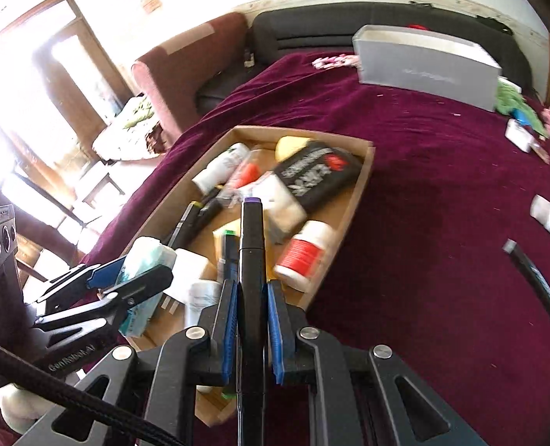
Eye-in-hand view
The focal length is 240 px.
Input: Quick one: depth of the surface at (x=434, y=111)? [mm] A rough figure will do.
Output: 300
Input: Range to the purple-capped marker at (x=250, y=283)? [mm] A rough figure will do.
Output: 108
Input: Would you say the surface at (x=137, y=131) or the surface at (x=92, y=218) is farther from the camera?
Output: surface at (x=137, y=131)
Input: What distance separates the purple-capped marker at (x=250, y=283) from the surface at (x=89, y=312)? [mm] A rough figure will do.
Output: 104
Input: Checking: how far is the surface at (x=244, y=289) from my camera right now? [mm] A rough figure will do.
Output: 106
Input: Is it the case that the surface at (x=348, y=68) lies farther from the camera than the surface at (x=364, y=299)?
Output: yes
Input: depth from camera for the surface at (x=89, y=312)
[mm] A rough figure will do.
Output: 106
